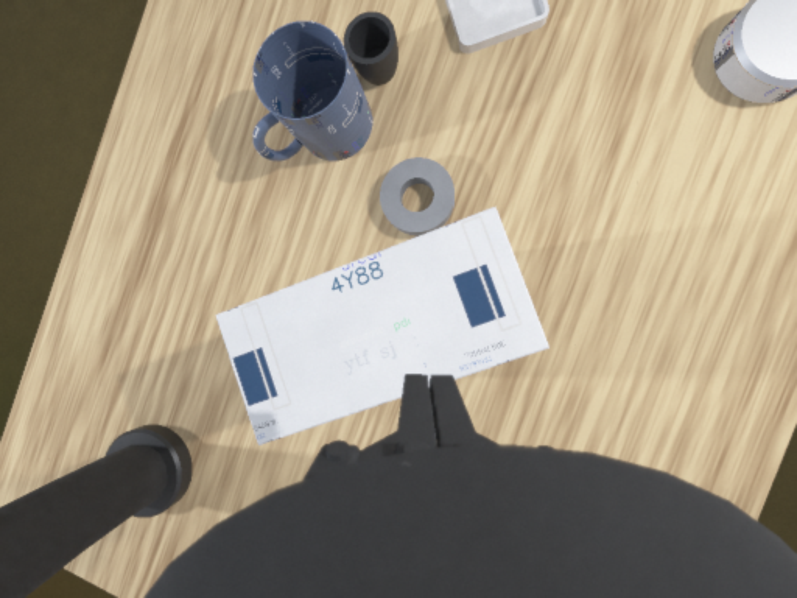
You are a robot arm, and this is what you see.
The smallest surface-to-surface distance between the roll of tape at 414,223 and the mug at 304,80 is 4.3 centimeters.
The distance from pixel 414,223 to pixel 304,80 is 17.2 centimeters.
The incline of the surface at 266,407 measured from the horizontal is 0°.
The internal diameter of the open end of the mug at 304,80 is 7.5 centimeters.
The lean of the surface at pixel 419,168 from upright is 89°.
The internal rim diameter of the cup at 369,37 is 3.7 centimeters.
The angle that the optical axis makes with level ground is 82°.
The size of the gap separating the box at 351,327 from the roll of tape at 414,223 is 3.7 centimeters.
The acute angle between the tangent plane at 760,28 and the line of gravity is 90°.
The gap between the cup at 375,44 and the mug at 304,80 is 0.6 centimeters.
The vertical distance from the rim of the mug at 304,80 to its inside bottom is 9.3 centimeters.
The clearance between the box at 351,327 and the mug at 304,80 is 13.7 centimeters.
